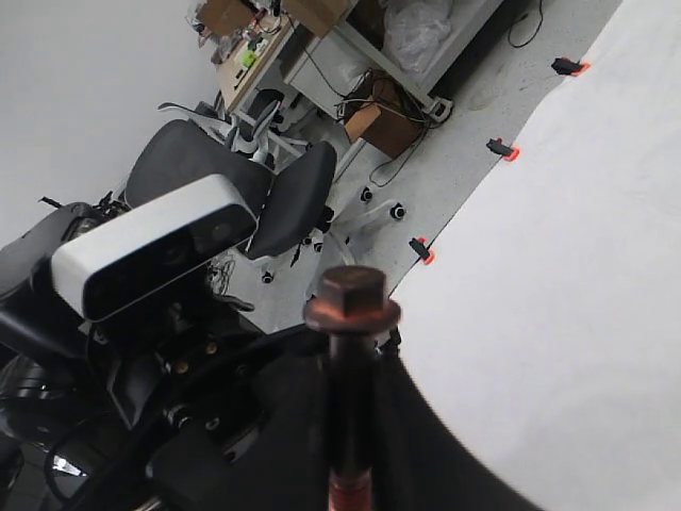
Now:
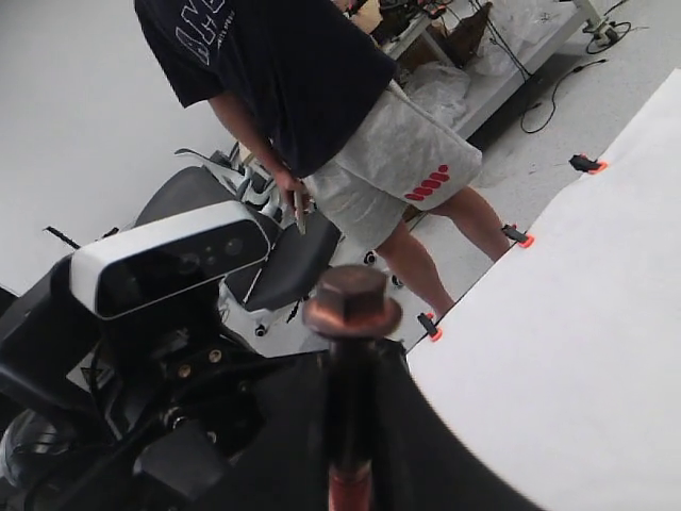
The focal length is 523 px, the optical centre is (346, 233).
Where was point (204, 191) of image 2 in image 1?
[193, 143]
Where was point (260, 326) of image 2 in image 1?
[266, 273]
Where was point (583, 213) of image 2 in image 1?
[567, 118]
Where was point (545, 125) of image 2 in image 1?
[533, 37]
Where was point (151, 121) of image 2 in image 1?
[129, 77]
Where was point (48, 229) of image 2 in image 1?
[43, 200]
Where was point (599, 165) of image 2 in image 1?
[581, 66]
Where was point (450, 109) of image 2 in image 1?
[435, 30]
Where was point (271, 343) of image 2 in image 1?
[279, 289]
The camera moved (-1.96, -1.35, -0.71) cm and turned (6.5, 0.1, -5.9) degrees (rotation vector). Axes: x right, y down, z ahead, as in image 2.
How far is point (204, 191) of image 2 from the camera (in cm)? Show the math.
Same point in image 1: (193, 143)
Lens distortion: small
Without the rotation = (193, 143) rotated by (-6.5, -0.1, 5.9) degrees = (201, 188)
Shift in x = 201 - 204 = -3 px, too small to triangulate
Depth by eye ~ 259.2 cm
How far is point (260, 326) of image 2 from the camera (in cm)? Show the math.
Same point in image 1: (266, 273)
Lens distortion: small
Without the rotation = (266, 273) rotated by (-6.5, -0.1, 5.9) degrees = (257, 325)
Shift in x = 257 - 260 = -3 px, too small to triangulate
Depth by eye ~ 326.0 cm
